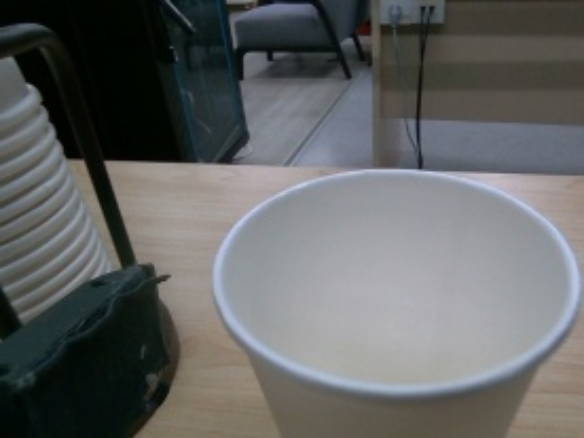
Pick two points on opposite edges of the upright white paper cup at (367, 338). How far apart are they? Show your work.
True size ≈ 5.5 cm
Edges: (233, 338), (566, 338)
Apparent size = 566 - 233 = 333 px
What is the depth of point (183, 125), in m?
1.443
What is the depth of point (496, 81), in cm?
127.5
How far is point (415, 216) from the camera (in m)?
0.130
